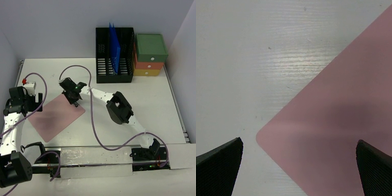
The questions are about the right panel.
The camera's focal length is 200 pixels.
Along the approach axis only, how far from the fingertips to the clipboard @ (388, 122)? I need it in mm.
77 mm
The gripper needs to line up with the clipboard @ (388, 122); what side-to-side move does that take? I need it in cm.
11.0 cm to the right
